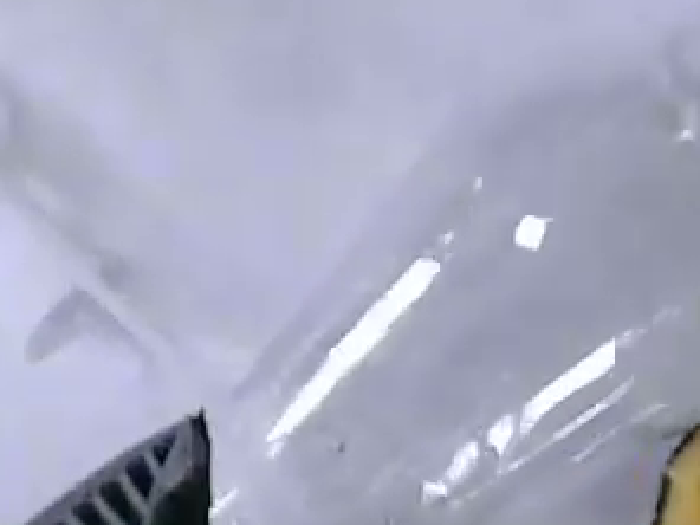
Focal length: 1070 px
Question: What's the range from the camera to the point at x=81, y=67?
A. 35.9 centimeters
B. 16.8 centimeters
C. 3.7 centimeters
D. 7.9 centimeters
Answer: B. 16.8 centimeters

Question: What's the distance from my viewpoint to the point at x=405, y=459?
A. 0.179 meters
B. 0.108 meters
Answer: A. 0.179 meters

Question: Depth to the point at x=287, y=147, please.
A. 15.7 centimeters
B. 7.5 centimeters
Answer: A. 15.7 centimeters

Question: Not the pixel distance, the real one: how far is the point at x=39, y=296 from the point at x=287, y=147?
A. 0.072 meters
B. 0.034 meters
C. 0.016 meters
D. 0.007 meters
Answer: A. 0.072 meters

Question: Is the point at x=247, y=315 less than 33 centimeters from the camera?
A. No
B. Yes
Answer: B. Yes

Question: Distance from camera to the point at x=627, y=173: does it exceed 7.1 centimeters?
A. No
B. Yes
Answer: B. Yes

